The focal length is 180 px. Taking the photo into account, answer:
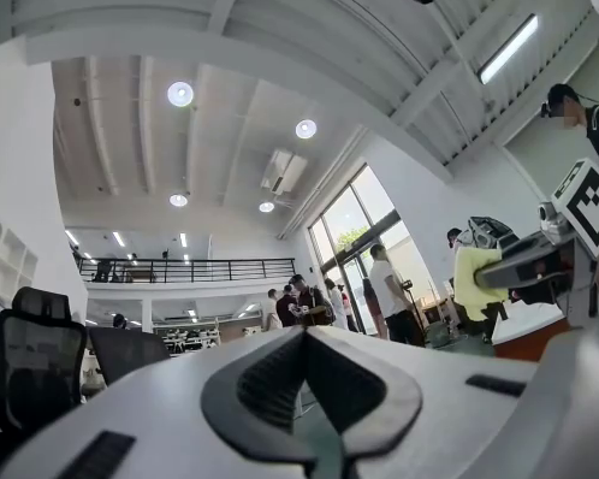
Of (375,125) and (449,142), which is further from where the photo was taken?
(449,142)

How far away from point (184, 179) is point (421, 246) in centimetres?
714.5

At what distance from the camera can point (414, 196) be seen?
128.51 inches

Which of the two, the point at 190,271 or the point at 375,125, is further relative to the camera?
the point at 190,271

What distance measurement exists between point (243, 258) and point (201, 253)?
1.482m

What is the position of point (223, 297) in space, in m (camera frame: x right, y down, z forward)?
(-2.485, 1.899, 5.518)

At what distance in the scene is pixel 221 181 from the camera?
5919 mm

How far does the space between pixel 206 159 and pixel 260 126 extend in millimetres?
2002

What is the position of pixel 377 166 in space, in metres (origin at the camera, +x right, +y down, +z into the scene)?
(1.888, -1.783, 4.053)

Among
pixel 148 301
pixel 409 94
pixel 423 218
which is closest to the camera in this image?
pixel 409 94

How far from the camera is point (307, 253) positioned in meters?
6.540

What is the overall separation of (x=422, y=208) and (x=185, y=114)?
614.5cm

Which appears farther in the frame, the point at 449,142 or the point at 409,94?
the point at 449,142

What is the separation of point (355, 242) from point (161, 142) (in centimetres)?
642.4

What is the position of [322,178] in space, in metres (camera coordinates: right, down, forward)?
(0.697, -1.823, 5.249)

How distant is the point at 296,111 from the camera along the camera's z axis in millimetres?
4336

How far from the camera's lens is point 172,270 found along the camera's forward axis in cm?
508.6

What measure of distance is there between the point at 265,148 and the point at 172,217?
12.794 ft

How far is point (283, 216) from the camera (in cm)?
764.7

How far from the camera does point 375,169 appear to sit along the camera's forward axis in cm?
408.7

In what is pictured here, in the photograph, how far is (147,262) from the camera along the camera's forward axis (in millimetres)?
4706

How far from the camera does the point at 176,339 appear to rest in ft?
13.929

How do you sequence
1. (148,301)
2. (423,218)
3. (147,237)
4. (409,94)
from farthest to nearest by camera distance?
(147,237), (148,301), (423,218), (409,94)
